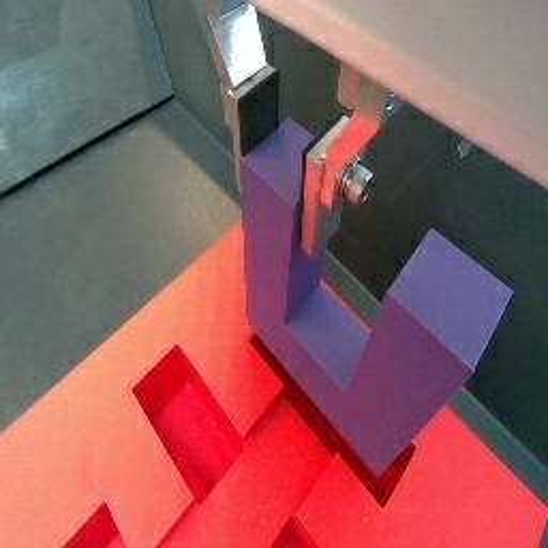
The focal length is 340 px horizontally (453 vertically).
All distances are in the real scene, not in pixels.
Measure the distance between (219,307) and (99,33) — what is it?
31.3cm

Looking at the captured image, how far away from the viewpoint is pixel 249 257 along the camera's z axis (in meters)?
0.175

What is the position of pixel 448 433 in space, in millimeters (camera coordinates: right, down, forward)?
(106, 70, 194)

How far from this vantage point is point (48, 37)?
353 millimetres

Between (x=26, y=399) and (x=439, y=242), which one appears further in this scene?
(x=26, y=399)

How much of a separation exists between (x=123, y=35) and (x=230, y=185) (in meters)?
0.195

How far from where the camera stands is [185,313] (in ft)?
0.733

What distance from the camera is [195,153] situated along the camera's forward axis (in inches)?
14.91

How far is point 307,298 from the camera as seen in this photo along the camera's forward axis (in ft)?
0.619

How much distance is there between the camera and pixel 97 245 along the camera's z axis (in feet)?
1.028

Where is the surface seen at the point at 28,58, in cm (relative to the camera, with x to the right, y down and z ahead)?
(-24.9, -16.8, 34.5)

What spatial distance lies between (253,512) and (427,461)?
99mm

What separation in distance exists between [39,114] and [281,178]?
0.339 m

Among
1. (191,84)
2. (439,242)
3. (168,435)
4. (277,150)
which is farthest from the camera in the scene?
(191,84)

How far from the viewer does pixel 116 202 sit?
33.9 cm

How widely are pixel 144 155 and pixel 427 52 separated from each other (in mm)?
359

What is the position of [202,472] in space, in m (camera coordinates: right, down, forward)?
(-0.044, 0.099, 0.221)

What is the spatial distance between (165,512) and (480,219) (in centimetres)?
23.8

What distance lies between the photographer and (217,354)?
0.692 ft

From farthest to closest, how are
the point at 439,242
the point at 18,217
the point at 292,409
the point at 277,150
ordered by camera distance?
the point at 18,217
the point at 292,409
the point at 277,150
the point at 439,242

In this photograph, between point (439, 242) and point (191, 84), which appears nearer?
point (439, 242)

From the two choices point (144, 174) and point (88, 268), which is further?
point (144, 174)

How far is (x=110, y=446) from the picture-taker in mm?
183
